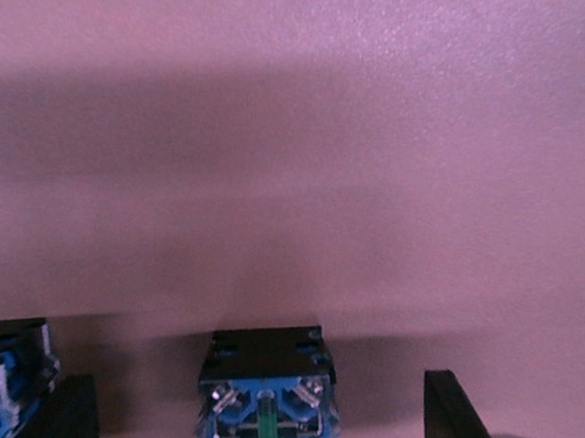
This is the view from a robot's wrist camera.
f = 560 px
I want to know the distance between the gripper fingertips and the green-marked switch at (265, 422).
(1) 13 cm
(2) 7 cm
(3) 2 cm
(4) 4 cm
3
